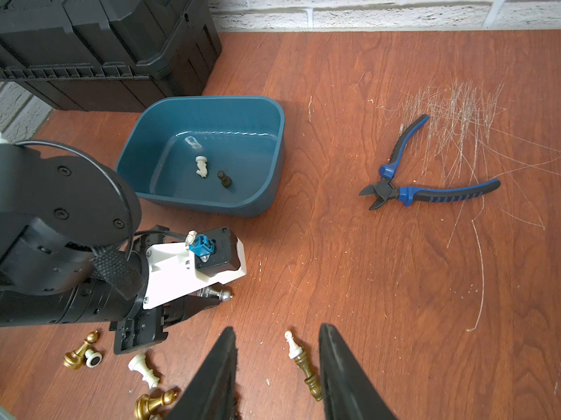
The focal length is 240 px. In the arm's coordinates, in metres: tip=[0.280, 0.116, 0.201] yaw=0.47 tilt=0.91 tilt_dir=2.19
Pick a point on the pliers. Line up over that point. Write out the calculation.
Pliers: pixel (407, 194)
Going straight down, the gripper lands at: (315, 331)
Offset right in the image ≈ 0.118 m
Offset up in the image ≈ 0.137 m
Image right, in the arm's axes = (cos(yaw), sin(yaw)) = (cos(0.47), sin(0.47)) = (0.892, 0.453)
Image up, in the arm's axes = (-sin(yaw), cos(yaw)) = (-0.453, 0.892)
Move = offset right × image right + offset up × image up = 0.118 × (0.892, 0.453) + 0.137 × (-0.453, 0.892) = (0.043, 0.176) m
Goal = tip + move = (0.280, 0.116) + (0.043, 0.176) = (0.323, 0.292) m
Length of the move = √(0.043² + 0.176²) = 0.181 m
Lined up before the move (within 0.02 m)? 0.181 ≥ 0.02, so no
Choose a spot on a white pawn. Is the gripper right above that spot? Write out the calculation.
White pawn: pixel (136, 365)
Going straight down, the gripper lands at: (315, 331)
Offset right in the image ≈ -0.215 m
Offset up in the image ≈ -0.037 m
Image right, in the arm's axes = (cos(yaw), sin(yaw)) = (cos(0.47), sin(0.47)) = (0.892, 0.453)
Image up, in the arm's axes = (-sin(yaw), cos(yaw)) = (-0.453, 0.892)
Move = offset right × image right + offset up × image up = -0.215 × (0.892, 0.453) + (-0.037) × (-0.453, 0.892) = (-0.175, -0.130) m
Goal = tip + move = (0.280, 0.116) + (-0.175, -0.130) = (0.105, -0.014) m
Length of the move = √((-0.175)² + (-0.130)²) = 0.218 m
Lined up (within 0.02 m)? 0.218 ≥ 0.02, so no
